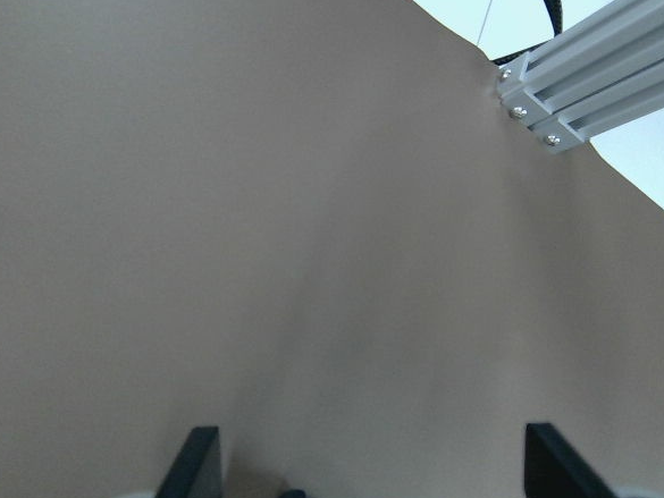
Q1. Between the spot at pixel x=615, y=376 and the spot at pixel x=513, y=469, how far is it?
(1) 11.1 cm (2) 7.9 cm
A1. 1

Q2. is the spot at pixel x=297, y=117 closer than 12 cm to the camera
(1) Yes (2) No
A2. 2

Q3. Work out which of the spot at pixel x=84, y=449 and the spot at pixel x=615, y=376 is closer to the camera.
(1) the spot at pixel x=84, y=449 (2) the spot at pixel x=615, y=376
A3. 1

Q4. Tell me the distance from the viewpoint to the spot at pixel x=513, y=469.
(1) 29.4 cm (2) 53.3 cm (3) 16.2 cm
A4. 1

